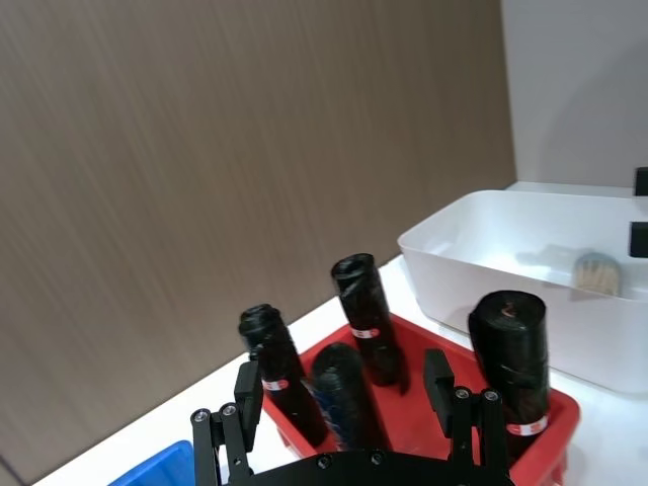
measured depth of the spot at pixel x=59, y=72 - 0.422 metres.
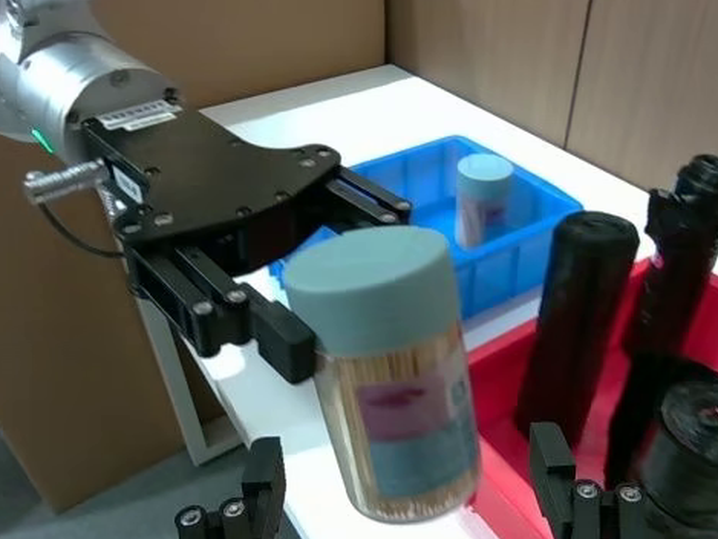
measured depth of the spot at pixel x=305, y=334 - 0.164 metres.
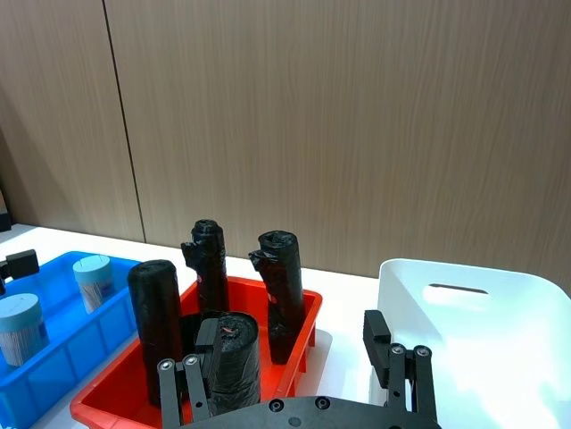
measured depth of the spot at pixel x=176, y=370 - 0.135 metres.
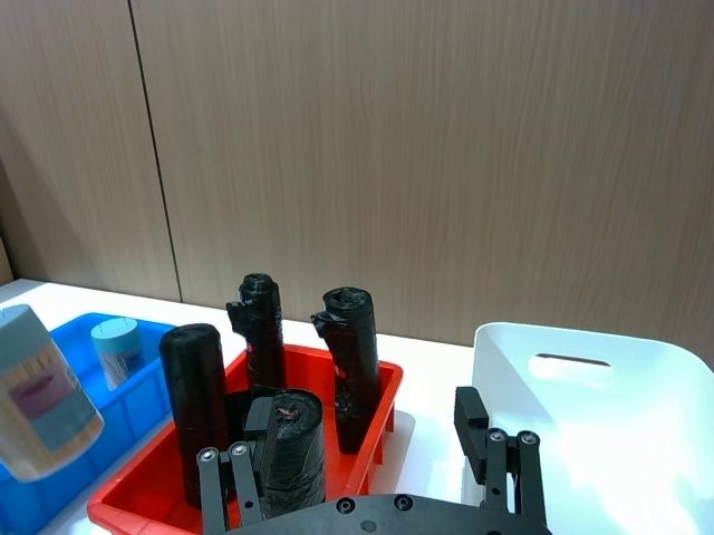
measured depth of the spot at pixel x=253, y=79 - 0.583 metres.
